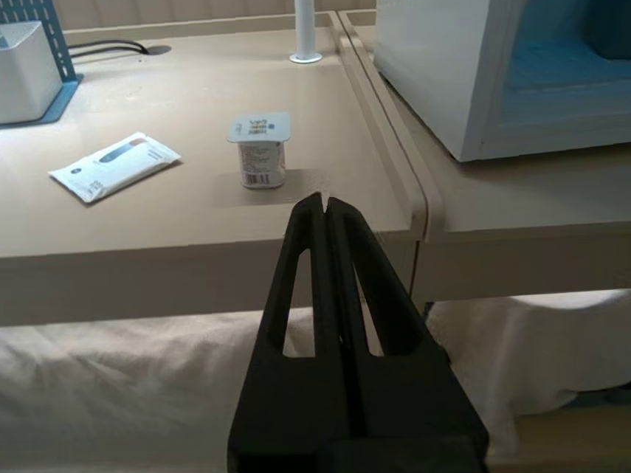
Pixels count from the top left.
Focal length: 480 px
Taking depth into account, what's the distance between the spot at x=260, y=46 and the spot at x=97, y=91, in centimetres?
~31.2 centimetres
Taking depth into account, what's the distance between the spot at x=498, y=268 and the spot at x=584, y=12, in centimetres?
~40.3 centimetres
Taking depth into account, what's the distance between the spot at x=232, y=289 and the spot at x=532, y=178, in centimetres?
~32.8 centimetres
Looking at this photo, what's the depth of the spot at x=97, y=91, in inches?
~29.0 inches
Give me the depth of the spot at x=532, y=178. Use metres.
~0.510 metres
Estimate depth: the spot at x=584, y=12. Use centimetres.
~65.0 centimetres
